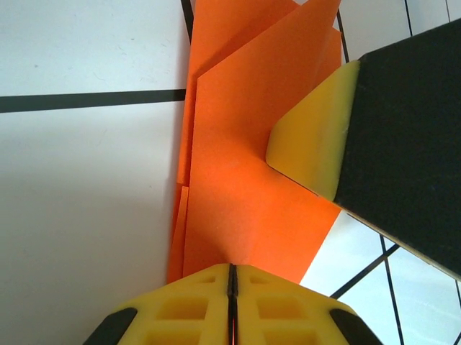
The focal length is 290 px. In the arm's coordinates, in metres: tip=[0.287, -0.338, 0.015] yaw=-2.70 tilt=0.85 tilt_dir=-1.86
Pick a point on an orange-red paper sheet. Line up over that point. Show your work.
Orange-red paper sheet: at (261, 53)
Spot straight below the gripper: (222, 274)
Gap right in the picture ≈ 0.016 m
Gap up in the picture ≈ 0.085 m
Picture right, in the arm's axes = (cos(yaw), sin(yaw)) = (cos(-2.70), sin(-2.70)) = (-0.904, -0.427)
Picture up, in the arm's axes = (-sin(yaw), cos(yaw)) = (0.427, -0.904)
Move = gap right × picture right + gap up × picture up = 0.016 × (-0.904, -0.427) + 0.085 × (0.427, -0.904) = (0.022, -0.084) m
Target = tip + move = (0.287, -0.338) + (0.022, -0.084) = (0.309, -0.422) m
Distance to move = √(0.022² + (-0.084)²) = 0.087 m
Already lined up (within 0.02 m)? 0.087 ≥ 0.02, so no
